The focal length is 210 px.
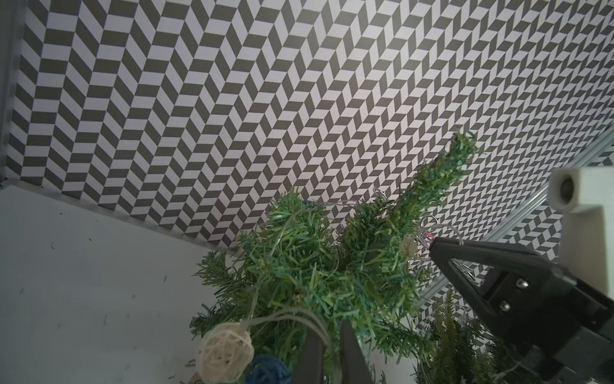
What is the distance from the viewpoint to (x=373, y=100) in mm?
445

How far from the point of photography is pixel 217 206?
1.579 ft

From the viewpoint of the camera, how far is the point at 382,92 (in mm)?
439

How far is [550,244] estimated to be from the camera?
0.683 metres

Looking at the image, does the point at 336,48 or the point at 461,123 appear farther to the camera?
the point at 461,123

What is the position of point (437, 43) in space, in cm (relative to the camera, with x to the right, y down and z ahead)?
(23.5, -27.4, 41.2)

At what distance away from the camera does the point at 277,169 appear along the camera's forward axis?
0.473 m

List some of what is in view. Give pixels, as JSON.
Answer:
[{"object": "cream ball", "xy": [225, 352]}]

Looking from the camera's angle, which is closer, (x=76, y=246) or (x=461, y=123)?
(x=76, y=246)

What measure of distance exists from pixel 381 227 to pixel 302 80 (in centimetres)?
31.9

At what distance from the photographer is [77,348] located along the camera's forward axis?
0.900 ft

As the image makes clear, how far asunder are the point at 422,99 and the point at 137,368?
0.658 metres

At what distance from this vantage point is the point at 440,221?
0.698m

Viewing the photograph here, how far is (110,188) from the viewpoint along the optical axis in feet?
1.326

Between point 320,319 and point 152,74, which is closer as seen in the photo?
point 320,319

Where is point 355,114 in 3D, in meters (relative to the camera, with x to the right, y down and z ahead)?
(0.085, -0.159, 0.451)

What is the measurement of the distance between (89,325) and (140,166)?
24.1 cm

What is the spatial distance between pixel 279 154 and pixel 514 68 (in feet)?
1.794
